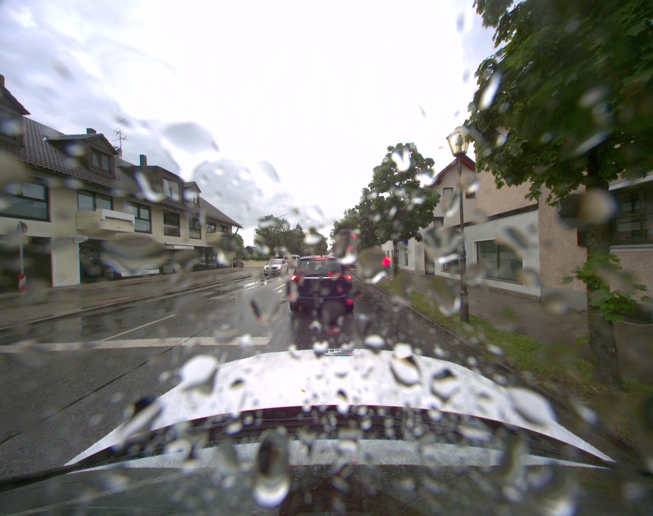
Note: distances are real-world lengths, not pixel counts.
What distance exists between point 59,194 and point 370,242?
69.5 ft

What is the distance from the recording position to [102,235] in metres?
15.5

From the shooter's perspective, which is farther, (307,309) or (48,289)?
(48,289)

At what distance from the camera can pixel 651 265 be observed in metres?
4.72

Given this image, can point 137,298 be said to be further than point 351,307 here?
Yes

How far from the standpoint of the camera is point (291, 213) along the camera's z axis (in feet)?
159

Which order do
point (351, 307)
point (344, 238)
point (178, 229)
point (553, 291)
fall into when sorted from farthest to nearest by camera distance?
point (344, 238)
point (178, 229)
point (553, 291)
point (351, 307)

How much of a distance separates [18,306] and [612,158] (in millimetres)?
15506

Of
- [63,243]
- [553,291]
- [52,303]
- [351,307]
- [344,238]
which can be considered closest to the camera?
[351,307]

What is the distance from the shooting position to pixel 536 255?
24.6 ft

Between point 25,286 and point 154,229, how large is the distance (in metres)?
11.8

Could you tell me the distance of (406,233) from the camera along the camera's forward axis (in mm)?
11752

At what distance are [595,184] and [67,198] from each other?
2068 cm

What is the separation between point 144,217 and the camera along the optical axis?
1930 centimetres

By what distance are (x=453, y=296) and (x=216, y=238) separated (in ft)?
84.2

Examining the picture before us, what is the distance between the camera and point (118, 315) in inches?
292

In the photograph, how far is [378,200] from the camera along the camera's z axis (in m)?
10.8

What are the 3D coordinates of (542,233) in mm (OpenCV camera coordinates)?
(6277, -662, 7253)

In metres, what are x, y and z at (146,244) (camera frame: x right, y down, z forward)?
(-14.28, -0.91, 18.92)

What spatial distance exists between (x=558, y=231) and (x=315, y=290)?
6.85 meters

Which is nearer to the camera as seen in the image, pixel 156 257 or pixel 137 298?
pixel 137 298

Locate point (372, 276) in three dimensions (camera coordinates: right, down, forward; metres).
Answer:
(3.38, 1.59, 19.98)

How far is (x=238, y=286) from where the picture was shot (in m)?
14.9
